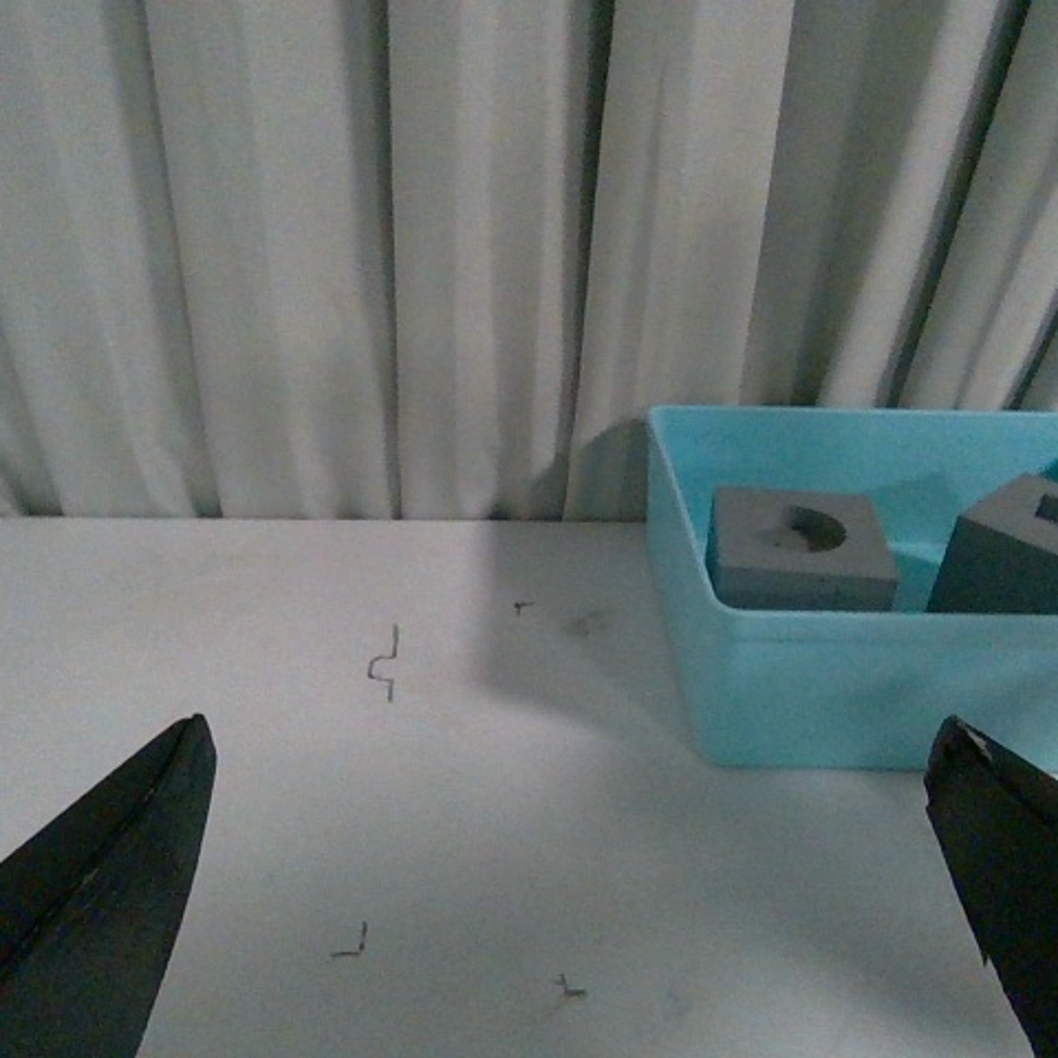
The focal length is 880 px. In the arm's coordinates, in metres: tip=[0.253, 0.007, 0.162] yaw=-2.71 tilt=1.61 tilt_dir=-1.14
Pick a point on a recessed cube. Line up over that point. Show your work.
Recessed cube: pixel (785, 549)
Spot straight below the gripper: below the image
Gap right in the image: about 0.163 m
Gap up in the image: about 0.332 m
Image right, in the arm's axes = (cos(yaw), sin(yaw)) = (cos(-2.71), sin(-2.71)) = (-0.908, -0.418)
Image up, in the arm's axes = (-sin(yaw), cos(yaw)) = (0.418, -0.908)
Move = gap right * image right + gap up * image up = 0.163 * (-0.908, -0.418) + 0.332 * (0.418, -0.908) = (-0.009, -0.370) m
Target = tip + move = (0.253, 0.007) + (-0.009, -0.370) = (0.244, -0.363) m
Distance to move = sqrt((-0.009)^2 + (-0.370)^2) = 0.370 m
Lined up to begin with (within 0.02 m)? 0.370 >= 0.02, so no
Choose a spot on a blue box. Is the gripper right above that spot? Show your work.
Blue box: pixel (790, 688)
Spot straight below the gripper: below the image
Gap right in the image: about 0.145 m
Gap up in the image: about 0.252 m
Image right, in the arm's axes = (cos(yaw), sin(yaw)) = (cos(-2.71), sin(-2.71)) = (-0.908, -0.418)
Image up, in the arm's axes = (-sin(yaw), cos(yaw)) = (0.418, -0.908)
Move = gap right * image right + gap up * image up = 0.145 * (-0.908, -0.418) + 0.252 * (0.418, -0.908) = (-0.026, -0.289) m
Target = tip + move = (0.253, 0.007) + (-0.026, -0.289) = (0.227, -0.282) m
Distance to move = sqrt((-0.026)^2 + (-0.289)^2) = 0.290 m
Lined up (within 0.02 m)? 0.290 >= 0.02, so no
